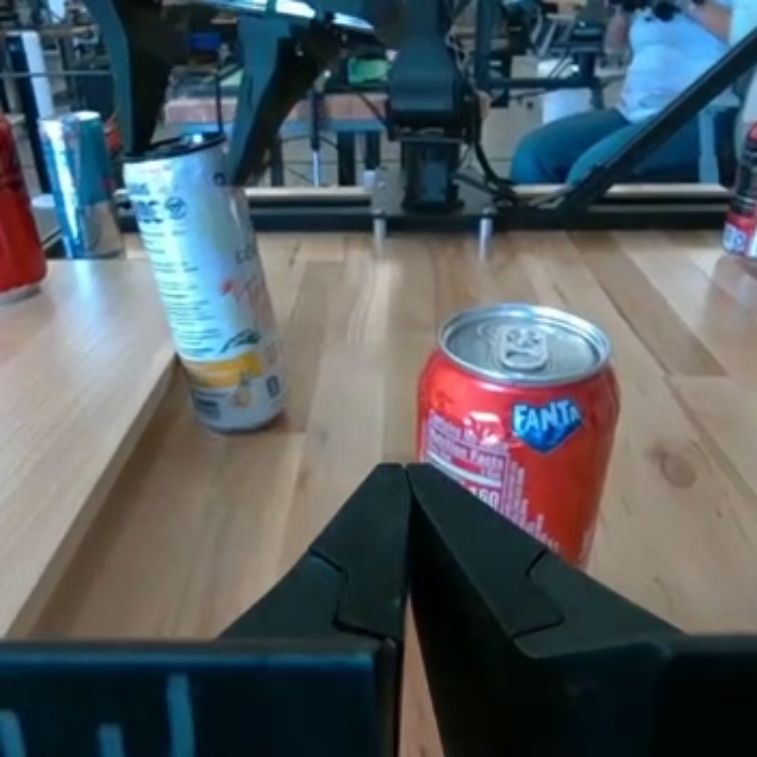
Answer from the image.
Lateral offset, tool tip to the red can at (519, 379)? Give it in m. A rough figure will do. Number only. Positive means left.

-0.04

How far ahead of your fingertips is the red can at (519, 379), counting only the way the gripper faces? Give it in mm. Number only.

95

